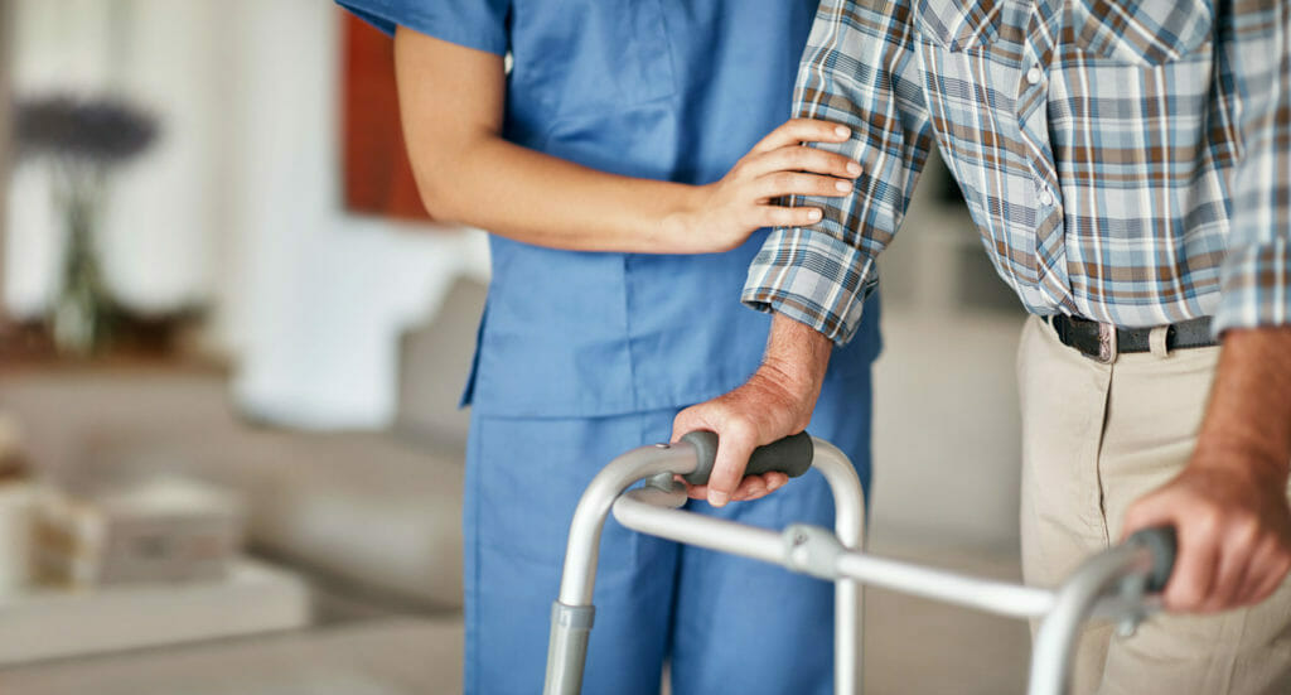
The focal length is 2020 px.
[INFO] the black foam walker grip at (760, 459) depth estimate (meters): 1.89
[INFO] width (the shirt cuff at (812, 280)) (meters): 0.12
